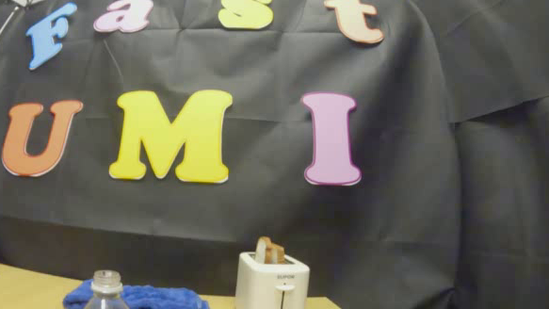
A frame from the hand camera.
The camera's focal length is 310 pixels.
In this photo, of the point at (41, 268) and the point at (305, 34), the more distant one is the point at (305, 34).
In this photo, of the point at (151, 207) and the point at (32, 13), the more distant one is the point at (32, 13).
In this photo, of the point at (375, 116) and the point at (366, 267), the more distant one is the point at (375, 116).
